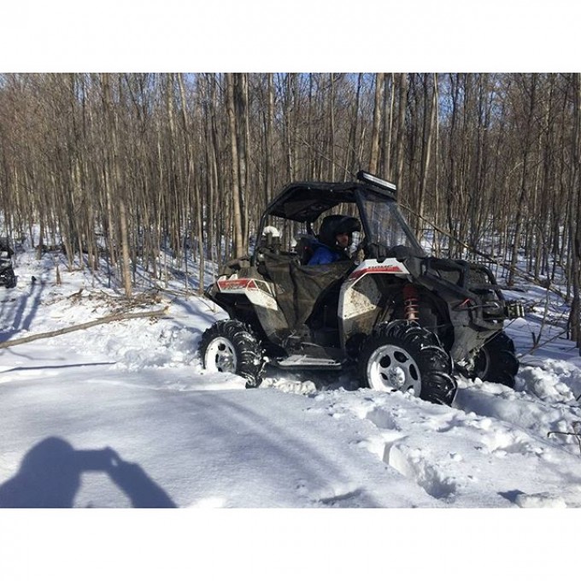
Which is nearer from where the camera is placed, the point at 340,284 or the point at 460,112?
the point at 340,284

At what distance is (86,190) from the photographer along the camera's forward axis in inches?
630

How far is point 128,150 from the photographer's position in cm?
1616

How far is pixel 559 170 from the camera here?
15.5 metres

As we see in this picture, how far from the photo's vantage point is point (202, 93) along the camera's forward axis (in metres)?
16.2

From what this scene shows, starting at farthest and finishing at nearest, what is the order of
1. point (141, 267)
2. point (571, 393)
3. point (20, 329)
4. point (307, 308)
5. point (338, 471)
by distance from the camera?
point (141, 267) → point (20, 329) → point (307, 308) → point (571, 393) → point (338, 471)

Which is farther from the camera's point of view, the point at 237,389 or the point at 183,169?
the point at 183,169

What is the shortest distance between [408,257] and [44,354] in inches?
224

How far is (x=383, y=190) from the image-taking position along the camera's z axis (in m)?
4.92

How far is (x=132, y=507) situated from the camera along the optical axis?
7.35ft

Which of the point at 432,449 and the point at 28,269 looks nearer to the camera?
the point at 432,449

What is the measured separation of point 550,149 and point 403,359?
10924 mm

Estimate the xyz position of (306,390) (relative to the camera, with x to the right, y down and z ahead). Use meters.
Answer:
(0.17, 1.09, 4.87)

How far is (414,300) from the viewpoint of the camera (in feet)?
14.4

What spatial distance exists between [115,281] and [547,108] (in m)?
14.9

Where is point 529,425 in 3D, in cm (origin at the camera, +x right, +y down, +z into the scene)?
(188, 106, 353)

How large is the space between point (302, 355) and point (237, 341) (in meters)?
0.75

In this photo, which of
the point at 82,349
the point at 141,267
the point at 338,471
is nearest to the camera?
the point at 338,471

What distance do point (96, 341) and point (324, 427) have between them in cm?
603

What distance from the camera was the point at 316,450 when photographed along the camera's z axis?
2811mm

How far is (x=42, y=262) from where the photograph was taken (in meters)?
20.7

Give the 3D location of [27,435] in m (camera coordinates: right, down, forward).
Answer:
(-1.78, 0.98, 3.03)

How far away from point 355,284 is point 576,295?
4327mm
